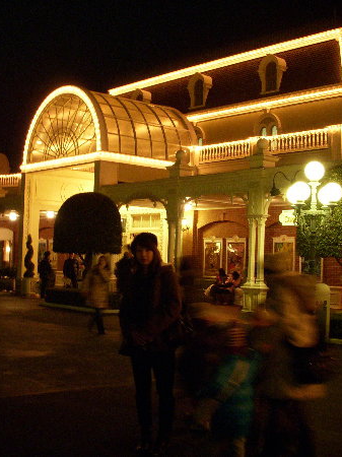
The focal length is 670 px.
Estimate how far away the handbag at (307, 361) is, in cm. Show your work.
Opposite edges: (291, 363), (334, 363)
Real size ≈ 29.9 cm
Size in the image = 334 - 291 = 43 px
Depth = focal length * real size / size in the image = 670 * 29.9 / 43 = 465.9 cm
